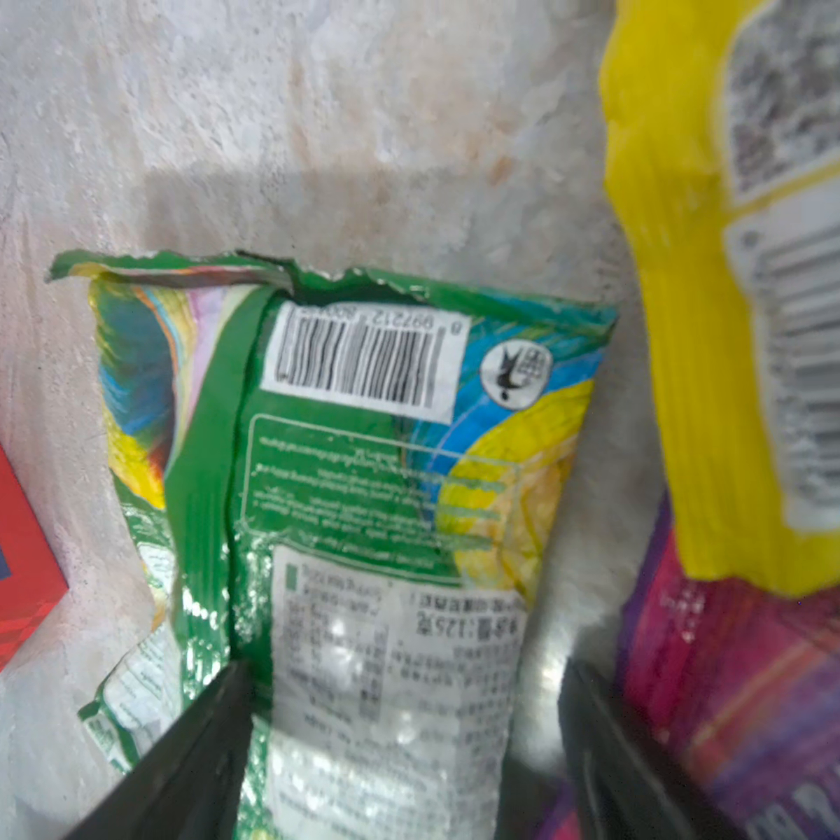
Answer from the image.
Considering only the green packet near (376, 473) and the magenta packet near (826, 691), is the magenta packet near (826, 691) in the foreground or the background?
the foreground

Putting the magenta packet near (826, 691) into the spot the yellow packet near (680, 436) currently occupies means moving it which way in the image, right or left?
left

With the camera turned upside down around its lens axis, which side of the magenta packet near (826, 691) would the green packet near (376, 473) be on, left or right?
right

If the gripper traveled in a straight line from the camera to each object, which trip would be shorter, the magenta packet near (826, 691) or the green packet near (376, 473)?
the magenta packet

With left and right reversed by mistake, which of the yellow packet near (680, 436) or the green packet near (376, 473) would be picked as 'the one on the left'?
the yellow packet

